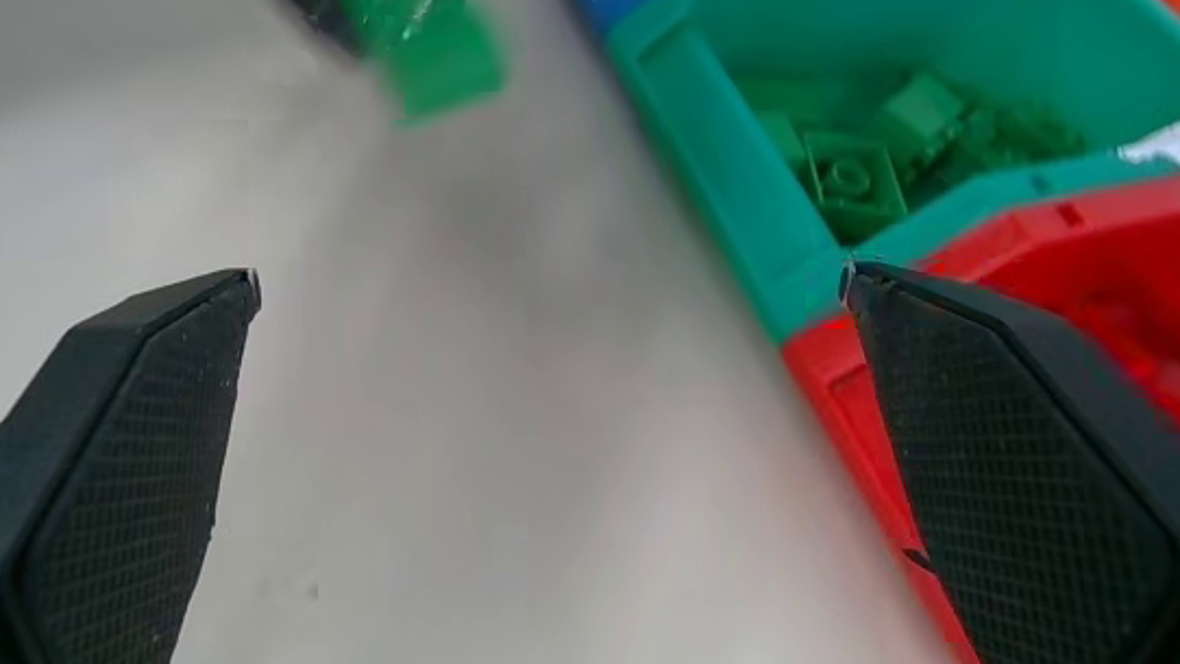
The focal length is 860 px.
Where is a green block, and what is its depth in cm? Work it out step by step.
Location: (432, 48)
Edges: (369, 56), (476, 6)
Size in the image = sqrt((476 - 369)^2 + (56 - 6)^2) = 118 px
Physical size ≈ 3.5 cm
Depth = focal length * physical size / size in the image = 860 * 3.5 / 118 = 25.5 cm
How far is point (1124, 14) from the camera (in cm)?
30.5
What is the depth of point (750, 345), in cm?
25.9
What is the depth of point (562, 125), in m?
0.302
